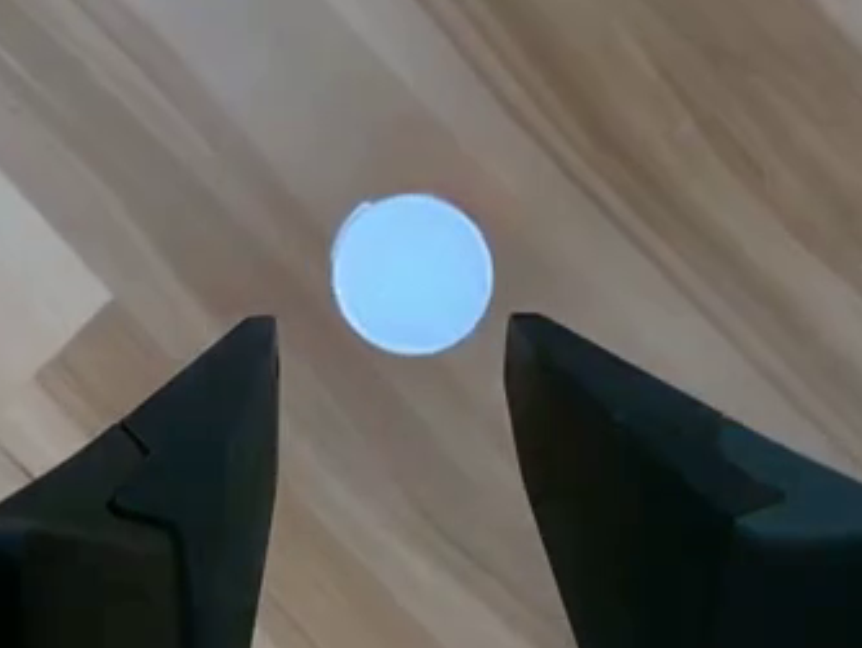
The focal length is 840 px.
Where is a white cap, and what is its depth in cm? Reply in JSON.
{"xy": [409, 246], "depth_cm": 13.7}
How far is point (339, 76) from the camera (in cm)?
19.8
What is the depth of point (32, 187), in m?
0.211
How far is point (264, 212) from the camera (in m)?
0.204
